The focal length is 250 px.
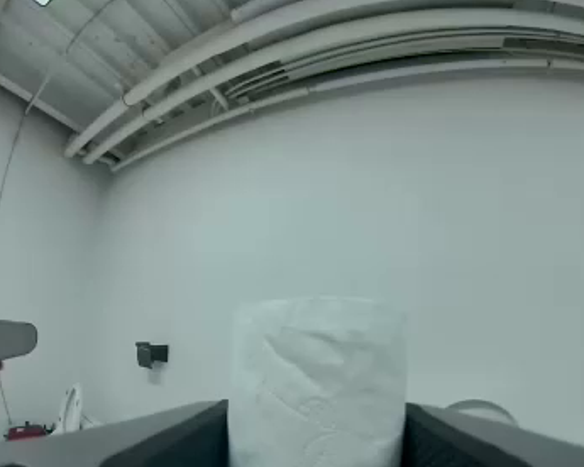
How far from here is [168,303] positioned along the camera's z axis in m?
1.374

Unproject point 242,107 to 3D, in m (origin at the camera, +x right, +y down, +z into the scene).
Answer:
(-0.310, -0.794, 1.563)

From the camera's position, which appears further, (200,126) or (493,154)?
(200,126)

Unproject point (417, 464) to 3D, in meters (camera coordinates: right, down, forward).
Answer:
(0.040, 0.073, 0.055)

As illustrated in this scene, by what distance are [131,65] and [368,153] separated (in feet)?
5.754

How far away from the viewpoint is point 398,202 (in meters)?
1.048

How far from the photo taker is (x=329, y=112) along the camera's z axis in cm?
139.9

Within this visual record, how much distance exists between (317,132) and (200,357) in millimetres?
1330

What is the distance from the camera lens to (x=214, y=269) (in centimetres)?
131.3

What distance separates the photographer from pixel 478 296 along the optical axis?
2.574ft

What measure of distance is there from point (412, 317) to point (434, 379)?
0.815 feet

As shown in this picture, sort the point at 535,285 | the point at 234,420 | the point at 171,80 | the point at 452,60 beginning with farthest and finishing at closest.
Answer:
the point at 171,80 > the point at 452,60 > the point at 535,285 > the point at 234,420

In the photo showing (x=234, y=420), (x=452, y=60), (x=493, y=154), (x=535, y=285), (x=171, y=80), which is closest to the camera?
(x=234, y=420)

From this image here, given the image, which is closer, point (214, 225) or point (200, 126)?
point (214, 225)

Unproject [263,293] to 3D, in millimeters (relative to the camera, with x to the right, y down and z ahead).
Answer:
(-134, 272, 1142)

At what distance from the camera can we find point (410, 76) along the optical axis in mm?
1287

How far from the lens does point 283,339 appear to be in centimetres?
7.5

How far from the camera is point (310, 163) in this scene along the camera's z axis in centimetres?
131.0

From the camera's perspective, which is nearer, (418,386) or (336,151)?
(418,386)

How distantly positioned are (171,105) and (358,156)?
1.236 meters

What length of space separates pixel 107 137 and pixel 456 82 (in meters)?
2.437

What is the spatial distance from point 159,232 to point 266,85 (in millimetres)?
1155

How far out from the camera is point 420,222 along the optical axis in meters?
0.978
